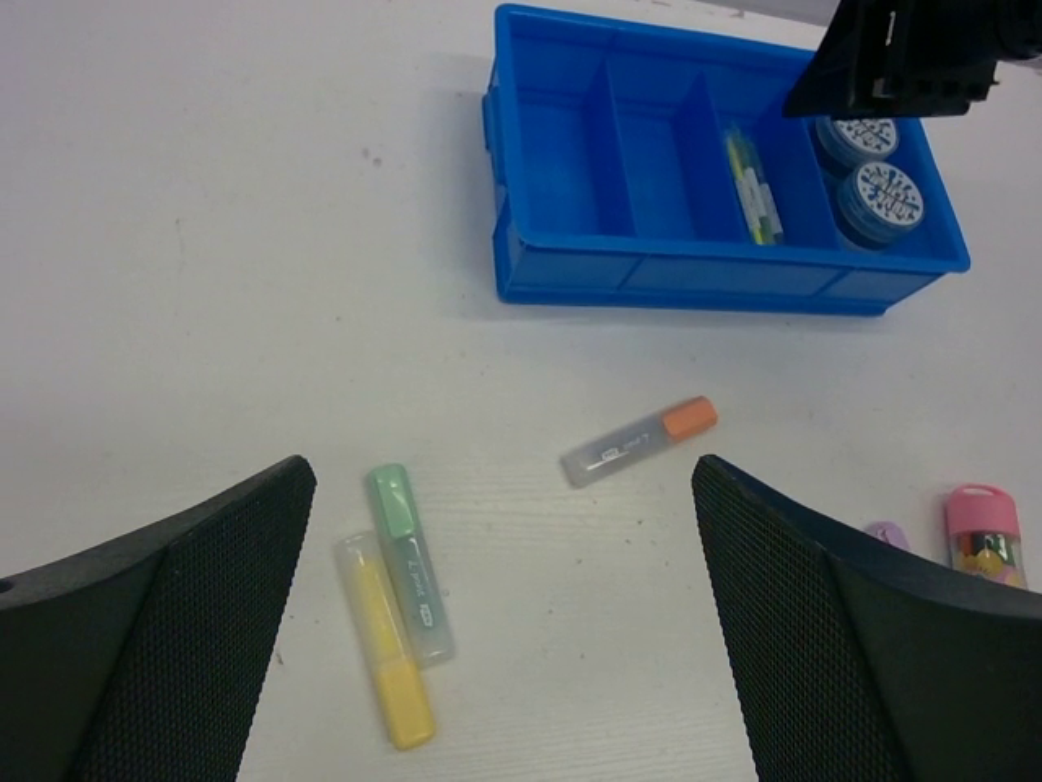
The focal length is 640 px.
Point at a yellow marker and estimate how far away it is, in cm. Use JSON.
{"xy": [386, 668], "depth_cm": 34.4}
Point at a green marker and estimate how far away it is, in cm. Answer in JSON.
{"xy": [409, 562], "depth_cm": 36.7}
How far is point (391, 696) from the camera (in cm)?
33.9
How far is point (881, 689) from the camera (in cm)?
7.3
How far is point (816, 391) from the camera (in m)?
0.493
